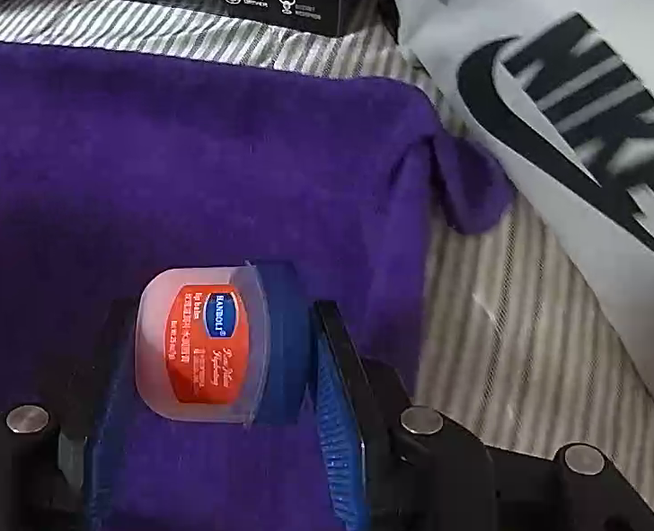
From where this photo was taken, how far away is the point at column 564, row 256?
~9.5 in
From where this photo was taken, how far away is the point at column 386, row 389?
~3.6 in
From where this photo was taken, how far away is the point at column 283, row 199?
~9.4 in
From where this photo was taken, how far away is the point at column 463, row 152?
~9.8 in
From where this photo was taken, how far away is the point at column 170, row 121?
~9.7 in
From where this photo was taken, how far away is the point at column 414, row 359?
~7.0 in
